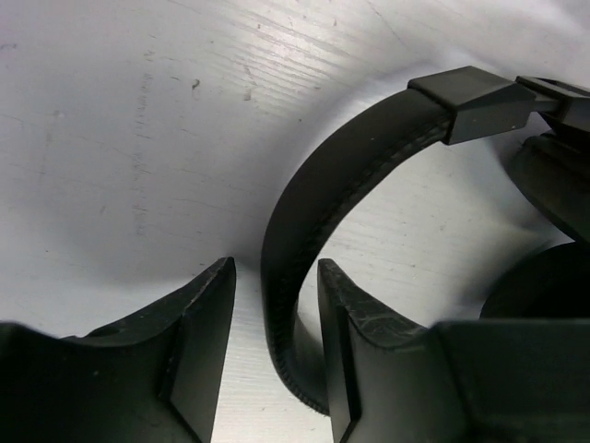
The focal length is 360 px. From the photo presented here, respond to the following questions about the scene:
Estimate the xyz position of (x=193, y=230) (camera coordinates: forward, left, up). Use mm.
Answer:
(140, 37, -2)

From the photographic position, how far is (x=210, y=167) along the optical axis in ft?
0.429

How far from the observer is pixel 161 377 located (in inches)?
2.75

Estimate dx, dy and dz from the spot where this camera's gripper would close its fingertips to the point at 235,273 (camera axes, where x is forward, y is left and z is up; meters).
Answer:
(0.003, 0.017, -0.004)

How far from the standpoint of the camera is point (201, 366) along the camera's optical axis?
3.87 inches

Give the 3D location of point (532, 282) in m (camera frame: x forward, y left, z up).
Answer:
(0.177, -0.121, -0.029)

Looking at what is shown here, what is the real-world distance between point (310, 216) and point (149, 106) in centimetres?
6.5

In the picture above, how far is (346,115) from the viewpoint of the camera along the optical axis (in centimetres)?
13.4

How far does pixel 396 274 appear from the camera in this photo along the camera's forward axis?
0.584 ft

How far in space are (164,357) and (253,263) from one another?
0.085 meters

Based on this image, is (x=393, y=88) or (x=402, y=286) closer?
(x=393, y=88)

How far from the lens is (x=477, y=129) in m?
0.091

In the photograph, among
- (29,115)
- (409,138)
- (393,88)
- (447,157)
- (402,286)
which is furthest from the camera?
(402,286)

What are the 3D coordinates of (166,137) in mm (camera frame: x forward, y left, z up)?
(122, 41, 29)

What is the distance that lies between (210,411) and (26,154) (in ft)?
0.326

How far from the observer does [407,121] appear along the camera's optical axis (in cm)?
9.0

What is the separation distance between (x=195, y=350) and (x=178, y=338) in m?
0.015

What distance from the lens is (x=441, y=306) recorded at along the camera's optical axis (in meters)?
0.198

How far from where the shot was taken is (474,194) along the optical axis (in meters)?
0.166

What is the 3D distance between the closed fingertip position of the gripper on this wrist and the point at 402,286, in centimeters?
7.3

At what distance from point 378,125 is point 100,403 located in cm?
8.4

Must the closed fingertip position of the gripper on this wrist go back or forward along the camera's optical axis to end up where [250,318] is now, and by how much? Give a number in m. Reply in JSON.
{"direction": "forward", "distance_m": 0.019}

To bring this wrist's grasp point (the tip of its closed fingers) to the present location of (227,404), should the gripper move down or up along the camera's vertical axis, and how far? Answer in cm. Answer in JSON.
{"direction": "down", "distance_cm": 8.0}

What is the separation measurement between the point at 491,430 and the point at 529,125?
165 millimetres

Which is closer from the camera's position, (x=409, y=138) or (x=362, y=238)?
(x=409, y=138)

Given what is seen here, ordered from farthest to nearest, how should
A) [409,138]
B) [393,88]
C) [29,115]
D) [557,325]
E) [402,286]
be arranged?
1. [402,286]
2. [393,88]
3. [29,115]
4. [409,138]
5. [557,325]

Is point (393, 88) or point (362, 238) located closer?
point (393, 88)
